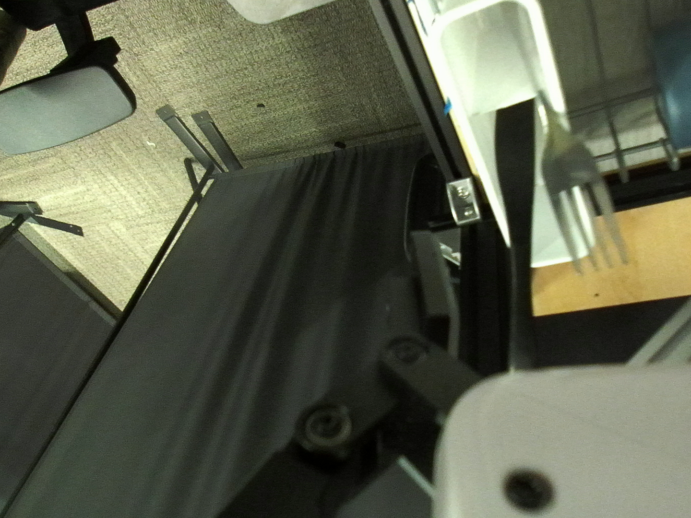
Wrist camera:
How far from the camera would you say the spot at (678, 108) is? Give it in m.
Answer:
0.240 metres
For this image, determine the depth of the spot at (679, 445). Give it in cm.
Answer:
6.9 centimetres
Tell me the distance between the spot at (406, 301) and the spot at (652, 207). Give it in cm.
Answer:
32.7 centimetres
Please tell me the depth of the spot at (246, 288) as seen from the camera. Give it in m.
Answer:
1.123 metres
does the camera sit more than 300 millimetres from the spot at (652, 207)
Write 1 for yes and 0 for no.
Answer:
1
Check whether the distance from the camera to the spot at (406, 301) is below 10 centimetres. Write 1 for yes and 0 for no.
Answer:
0
